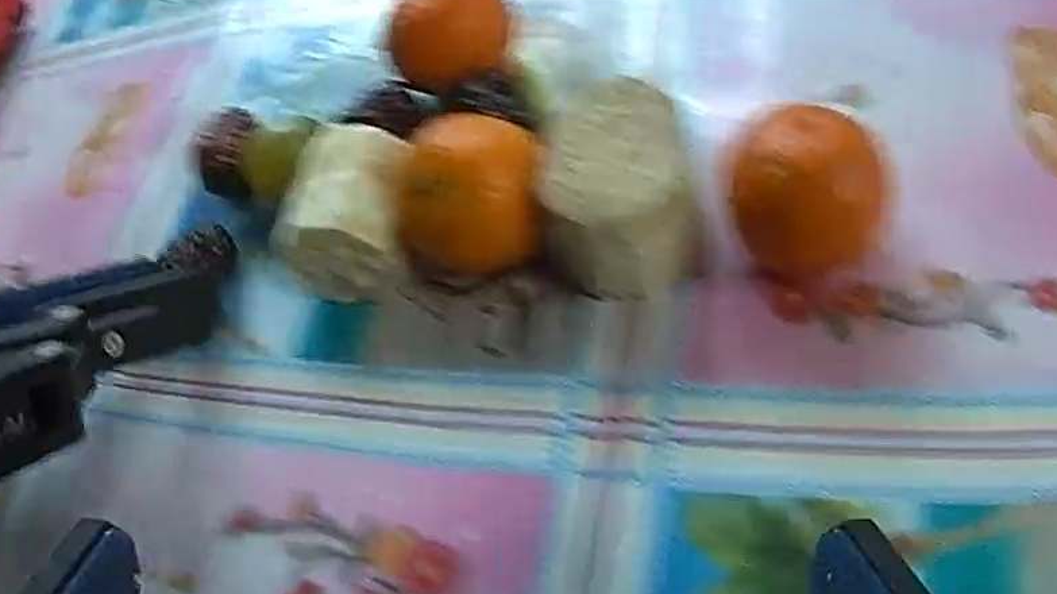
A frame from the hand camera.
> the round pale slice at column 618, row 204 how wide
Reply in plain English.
Just about 3.1 cm.
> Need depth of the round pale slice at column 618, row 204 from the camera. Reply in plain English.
The camera is 16.0 cm from the round pale slice at column 618, row 204.
